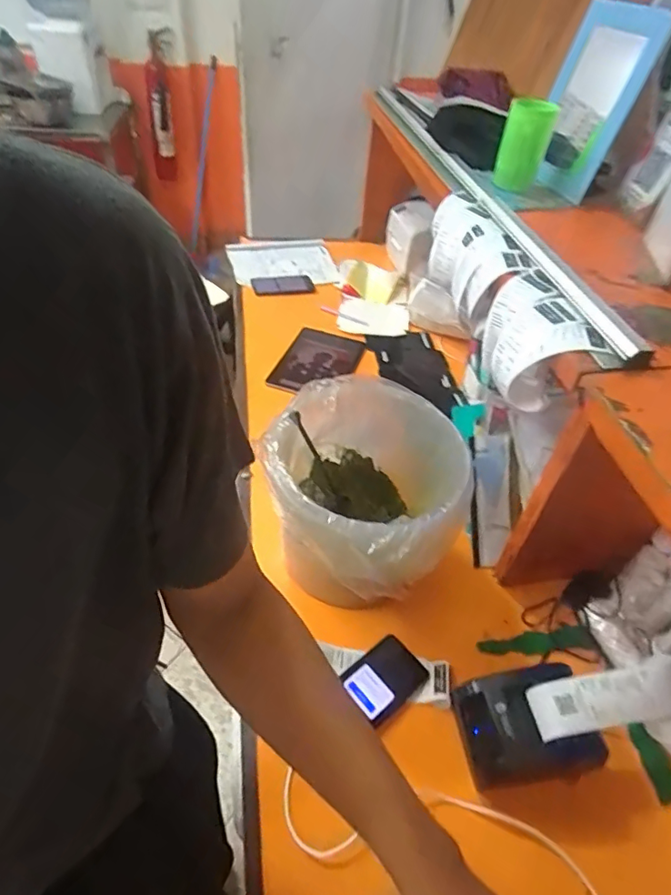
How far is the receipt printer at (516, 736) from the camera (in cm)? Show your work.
Edges: (469, 771), (601, 734)
Actual span ≈ 16.9 cm
Span in pixels = √((601 - 469)² + (771 - 734)²) = 137 px
Focal length ≈ 520 px
Distance = focal length × actual span / span in pixels = 520 × 16.9 / 137 = 64.1 cm
